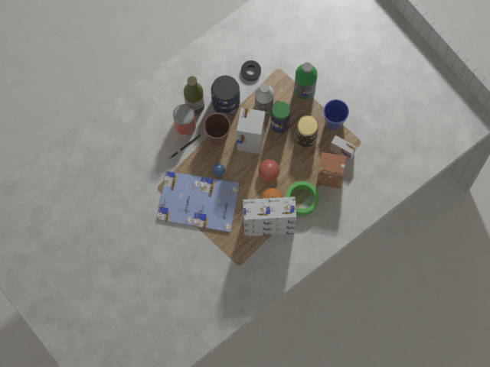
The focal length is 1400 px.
**What's the depth to pixel [228, 194]?**
Approx. 4.30 m

**Estimate depth: the cup at [335, 114].**
Approx. 4.38 m

**the camera and the bottle at [264, 98] less than 10 m apart? (yes/no)**
Yes

**How far is pixel [217, 118] from me, looking through this camera?**
Approx. 4.30 m

**How far does pixel [347, 148] lie from the point of view of this shot?**
Approx. 4.27 m

**Is it pixel [302, 288] or pixel [79, 170] that's closer to the camera?**
Pixel [79, 170]

